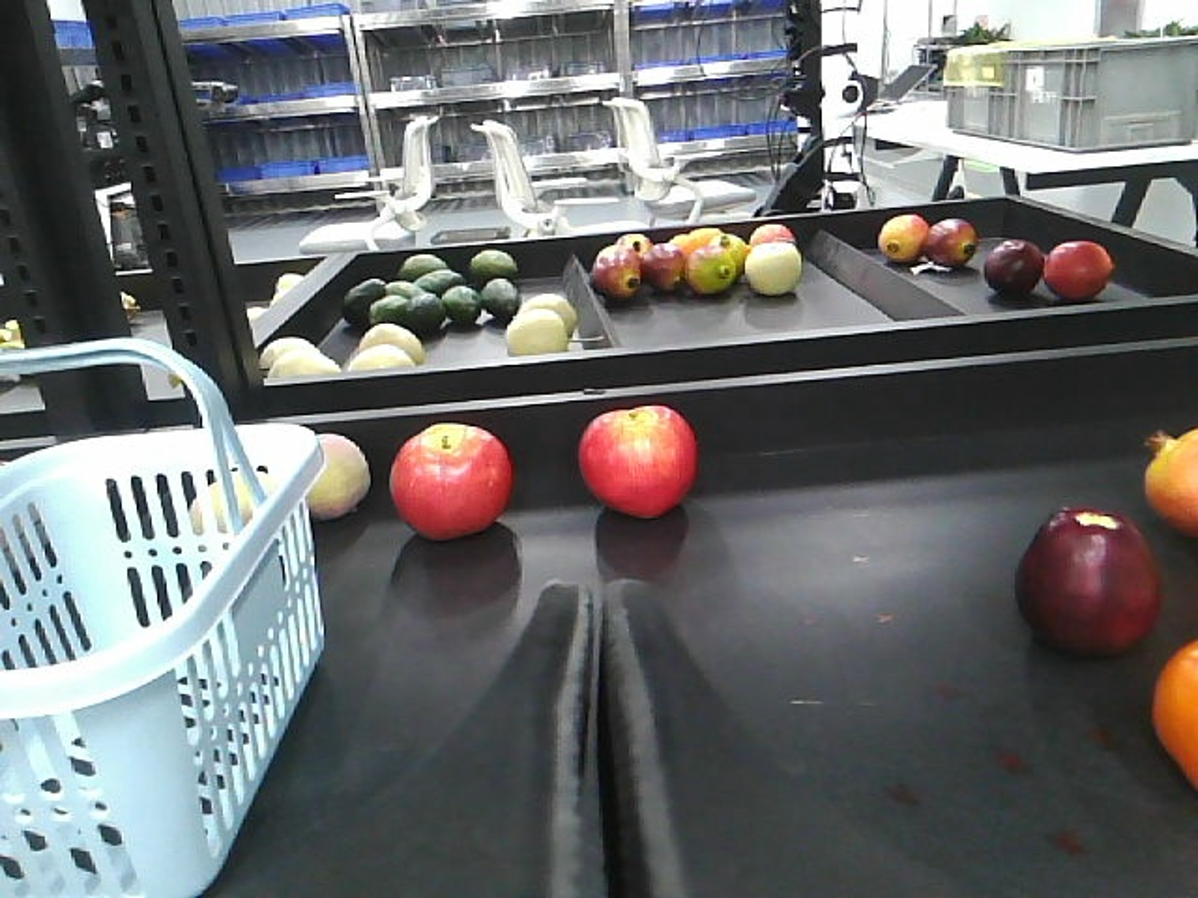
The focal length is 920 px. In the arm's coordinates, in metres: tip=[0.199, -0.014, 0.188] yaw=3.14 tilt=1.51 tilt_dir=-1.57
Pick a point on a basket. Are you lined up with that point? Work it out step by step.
Basket: at (163, 631)
Spot straight below the gripper: below the picture
Error right in the picture: about -0.176 m
Error up in the picture: about 0.210 m
Picture right, in the arm's axes = (cos(yaw), sin(yaw)) = (cos(3.14), sin(3.14)) = (-1.000, 0.002)
Picture up, in the arm's axes = (-sin(yaw), cos(yaw)) = (-0.002, -1.000)
Move = error right * picture right + error up * picture up = -0.176 * (-1.000, 0.002) + 0.210 * (-0.002, -1.000) = (0.176, -0.210) m
New position = tip + move = (0.199, -0.014) + (0.176, -0.210) = (0.375, -0.224) m
Length of the move = sqrt(0.176^2 + (-0.210)^2) = 0.274 m
Lined up (within 0.02 m)? 0.274 >= 0.02, so no
